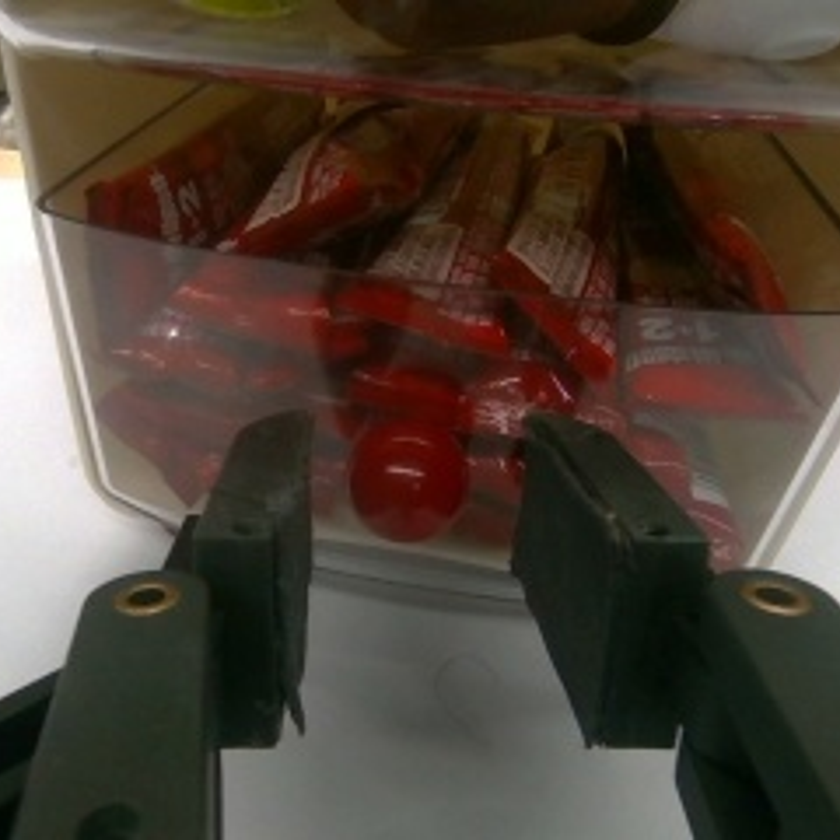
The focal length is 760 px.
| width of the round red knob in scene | 1.6 cm |
